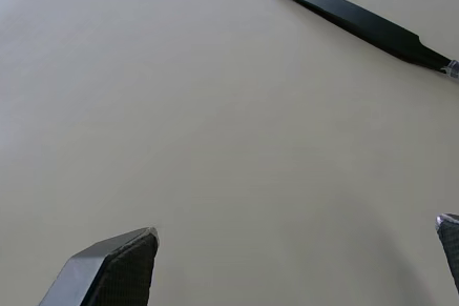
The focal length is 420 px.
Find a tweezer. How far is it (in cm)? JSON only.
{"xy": [357, 21], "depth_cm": 18.3}
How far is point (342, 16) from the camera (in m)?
0.186
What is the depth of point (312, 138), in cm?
16.7
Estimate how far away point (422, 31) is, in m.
0.176
